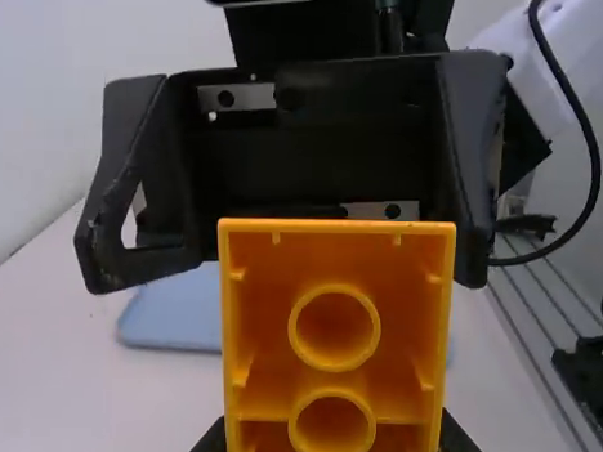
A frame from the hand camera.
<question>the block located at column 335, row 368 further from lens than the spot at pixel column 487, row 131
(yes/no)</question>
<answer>No.</answer>
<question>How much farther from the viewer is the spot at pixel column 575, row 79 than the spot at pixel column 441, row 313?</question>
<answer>Approximately 18.6 centimetres.</answer>
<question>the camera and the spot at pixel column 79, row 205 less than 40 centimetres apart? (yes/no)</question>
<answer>No.</answer>
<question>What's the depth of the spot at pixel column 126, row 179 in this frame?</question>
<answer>Approximately 12.5 centimetres.</answer>
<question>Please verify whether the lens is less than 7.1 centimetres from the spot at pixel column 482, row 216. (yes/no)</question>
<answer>No.</answer>
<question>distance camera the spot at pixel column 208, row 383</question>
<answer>Approximately 50.3 centimetres.</answer>
